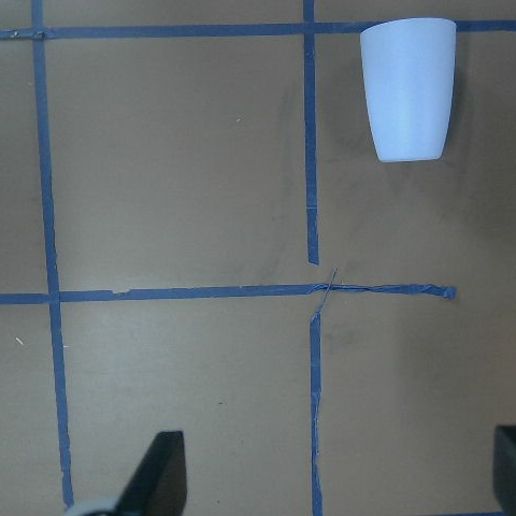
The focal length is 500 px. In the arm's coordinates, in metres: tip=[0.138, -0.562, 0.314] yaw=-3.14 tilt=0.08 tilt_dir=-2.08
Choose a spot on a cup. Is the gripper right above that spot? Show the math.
Cup: pixel (410, 91)
Where the gripper would land: (302, 308)
Offset right in the image ≈ 0.087 m
Offset up in the image ≈ 0.182 m
Image right, in the arm's axes = (cos(yaw), sin(yaw)) = (cos(-3.14), sin(-3.14)) = (-1.000, -0.002)
Image up, in the arm's axes = (-sin(yaw), cos(yaw)) = (0.002, -1.000)
Move = offset right × image right + offset up × image up = 0.087 × (-1.000, -0.002) + 0.182 × (0.002, -1.000) = (-0.087, -0.182) m
Target = tip + move = (0.138, -0.562) + (-0.087, -0.182) = (0.051, -0.744) m
Length of the move = √((-0.087)² + (-0.182)²) = 0.202 m
Lined up (within 0.02 m)? 0.202 ≥ 0.02, so no
